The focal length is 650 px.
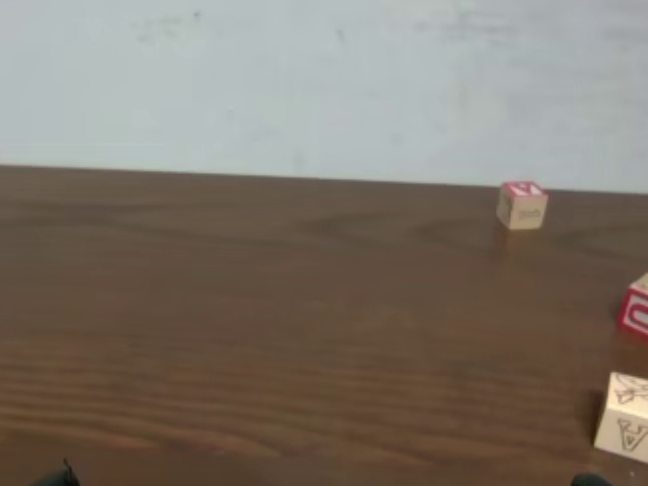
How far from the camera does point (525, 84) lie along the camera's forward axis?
55.8 centimetres

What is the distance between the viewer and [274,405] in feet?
1.139

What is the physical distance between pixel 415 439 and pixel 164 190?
1.173 feet

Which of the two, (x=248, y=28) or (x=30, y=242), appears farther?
(x=248, y=28)

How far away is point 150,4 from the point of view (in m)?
0.551

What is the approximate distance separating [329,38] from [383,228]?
0.167m

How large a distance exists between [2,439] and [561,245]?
40.7 cm

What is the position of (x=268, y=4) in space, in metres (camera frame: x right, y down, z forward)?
(-0.046, -0.196, 0.544)

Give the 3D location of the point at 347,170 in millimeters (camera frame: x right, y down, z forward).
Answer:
(22, -67, 608)

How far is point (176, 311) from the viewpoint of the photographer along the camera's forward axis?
1.384ft

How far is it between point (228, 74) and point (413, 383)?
0.336 metres

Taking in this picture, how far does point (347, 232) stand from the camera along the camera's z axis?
1.712ft

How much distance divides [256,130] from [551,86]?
0.260 metres

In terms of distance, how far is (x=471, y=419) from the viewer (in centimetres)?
33.9

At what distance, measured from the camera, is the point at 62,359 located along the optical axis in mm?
377

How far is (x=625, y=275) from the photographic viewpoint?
472 millimetres

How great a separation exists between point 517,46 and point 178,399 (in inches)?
15.60

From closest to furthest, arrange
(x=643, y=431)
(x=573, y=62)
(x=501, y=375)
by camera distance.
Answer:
(x=643, y=431) < (x=501, y=375) < (x=573, y=62)

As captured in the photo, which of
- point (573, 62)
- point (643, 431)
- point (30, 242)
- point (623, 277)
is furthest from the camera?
point (573, 62)

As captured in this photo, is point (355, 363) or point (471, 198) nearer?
point (355, 363)

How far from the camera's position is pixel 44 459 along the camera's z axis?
12.21 inches

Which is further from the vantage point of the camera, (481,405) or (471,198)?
(471,198)

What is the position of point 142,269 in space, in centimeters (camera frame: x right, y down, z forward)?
(-13.1, 2.0, 46.7)
